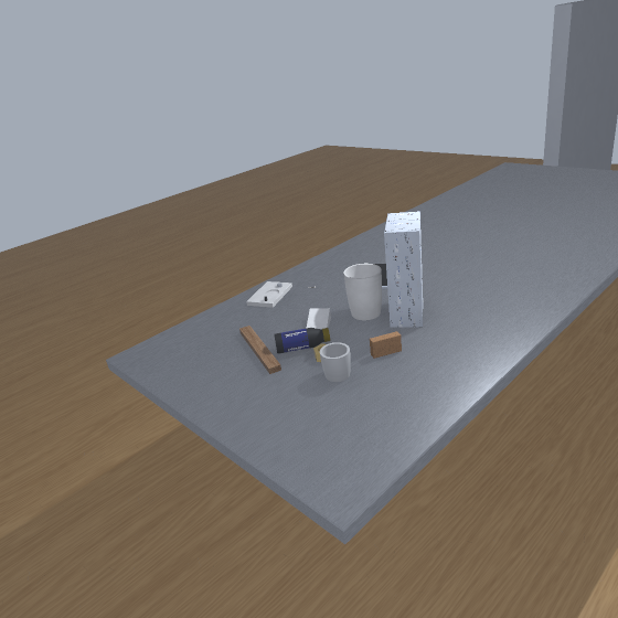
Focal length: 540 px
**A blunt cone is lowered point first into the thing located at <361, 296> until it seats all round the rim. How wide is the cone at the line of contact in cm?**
8

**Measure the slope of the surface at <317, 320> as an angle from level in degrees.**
19

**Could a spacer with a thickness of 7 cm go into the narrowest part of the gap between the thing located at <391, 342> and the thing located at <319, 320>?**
Yes.

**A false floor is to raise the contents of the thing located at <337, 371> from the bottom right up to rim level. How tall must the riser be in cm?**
5

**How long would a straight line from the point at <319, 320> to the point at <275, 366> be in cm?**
19

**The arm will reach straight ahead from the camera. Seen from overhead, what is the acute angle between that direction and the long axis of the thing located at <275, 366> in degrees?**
20

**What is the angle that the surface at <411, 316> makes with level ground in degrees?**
90

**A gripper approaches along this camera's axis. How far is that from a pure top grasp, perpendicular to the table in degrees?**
63

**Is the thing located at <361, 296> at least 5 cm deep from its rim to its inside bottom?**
Yes.

